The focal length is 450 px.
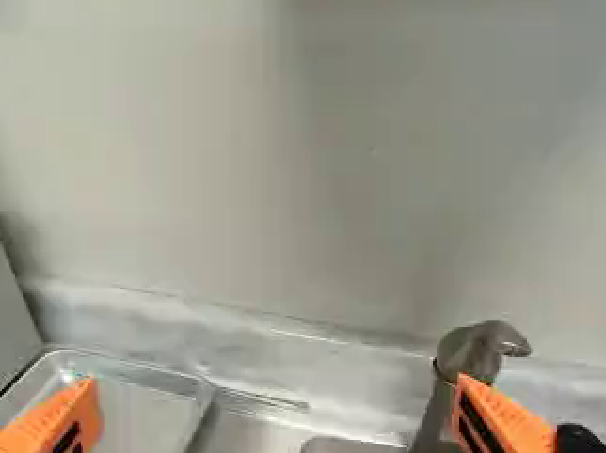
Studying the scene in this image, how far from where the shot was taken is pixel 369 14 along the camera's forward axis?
361 mm

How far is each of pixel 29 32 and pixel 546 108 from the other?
1.467ft

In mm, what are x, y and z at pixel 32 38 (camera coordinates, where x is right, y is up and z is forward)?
(-249, 171, 422)

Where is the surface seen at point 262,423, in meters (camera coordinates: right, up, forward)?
(-0.046, -0.226, 0.481)

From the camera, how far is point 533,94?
14.21 inches

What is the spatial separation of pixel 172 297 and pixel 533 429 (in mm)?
456

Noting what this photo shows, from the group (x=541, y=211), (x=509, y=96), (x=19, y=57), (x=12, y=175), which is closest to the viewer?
(x=509, y=96)

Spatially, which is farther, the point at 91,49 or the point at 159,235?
the point at 159,235

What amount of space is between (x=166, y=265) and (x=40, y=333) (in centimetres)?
22.4

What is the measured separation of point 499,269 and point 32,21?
19.04 inches

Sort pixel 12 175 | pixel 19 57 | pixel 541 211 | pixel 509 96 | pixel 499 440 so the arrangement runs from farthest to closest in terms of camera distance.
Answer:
1. pixel 12 175
2. pixel 19 57
3. pixel 541 211
4. pixel 509 96
5. pixel 499 440

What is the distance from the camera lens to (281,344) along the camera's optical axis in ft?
1.630

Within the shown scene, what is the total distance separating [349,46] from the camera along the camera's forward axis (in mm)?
373

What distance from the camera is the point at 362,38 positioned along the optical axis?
1.210 feet

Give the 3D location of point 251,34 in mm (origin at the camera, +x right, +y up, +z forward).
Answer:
(-43, 152, 383)

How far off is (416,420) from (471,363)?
19.1 cm

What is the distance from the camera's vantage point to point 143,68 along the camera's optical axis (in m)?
0.414

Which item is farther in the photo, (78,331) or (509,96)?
(78,331)

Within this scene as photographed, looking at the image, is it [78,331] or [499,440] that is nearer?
[499,440]

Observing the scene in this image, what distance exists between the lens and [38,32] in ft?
1.374

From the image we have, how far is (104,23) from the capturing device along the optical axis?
0.402 metres

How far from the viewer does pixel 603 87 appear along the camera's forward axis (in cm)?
35.0

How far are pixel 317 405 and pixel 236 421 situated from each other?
0.097 m
